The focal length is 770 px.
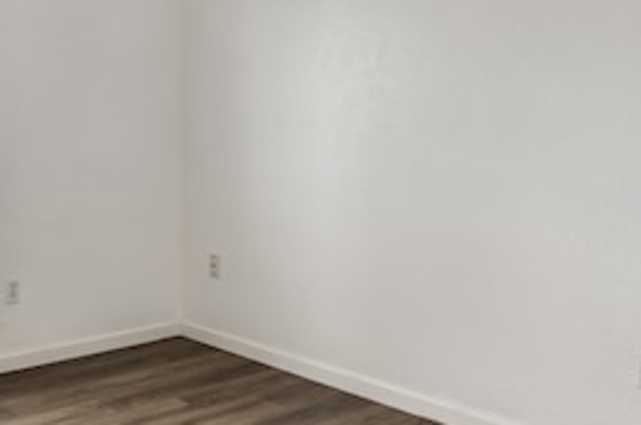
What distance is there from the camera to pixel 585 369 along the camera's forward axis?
308cm

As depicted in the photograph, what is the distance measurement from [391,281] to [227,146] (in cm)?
120

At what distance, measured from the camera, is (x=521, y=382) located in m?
3.24

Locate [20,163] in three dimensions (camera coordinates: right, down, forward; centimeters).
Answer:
(-148, -24, 361)

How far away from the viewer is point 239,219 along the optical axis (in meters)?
4.16

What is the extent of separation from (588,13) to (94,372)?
8.67 feet

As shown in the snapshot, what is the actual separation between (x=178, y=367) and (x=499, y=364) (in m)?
1.54

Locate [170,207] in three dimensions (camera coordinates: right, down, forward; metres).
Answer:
(-0.87, -0.03, 4.40)

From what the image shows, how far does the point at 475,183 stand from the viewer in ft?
10.8

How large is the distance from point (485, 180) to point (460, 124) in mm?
247

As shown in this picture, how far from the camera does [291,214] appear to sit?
3924 millimetres

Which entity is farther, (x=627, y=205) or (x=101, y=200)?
(x=101, y=200)

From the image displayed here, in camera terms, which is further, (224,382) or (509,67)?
(224,382)

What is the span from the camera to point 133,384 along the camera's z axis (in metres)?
3.61

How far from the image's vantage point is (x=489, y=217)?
3.27m

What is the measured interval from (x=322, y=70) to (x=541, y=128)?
107cm

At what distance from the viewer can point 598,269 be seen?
3026mm

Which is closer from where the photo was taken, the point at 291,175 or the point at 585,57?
the point at 585,57

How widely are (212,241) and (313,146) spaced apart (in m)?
0.90

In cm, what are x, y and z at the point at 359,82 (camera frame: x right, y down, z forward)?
(16, -59, 361)

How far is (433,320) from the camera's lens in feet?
11.3
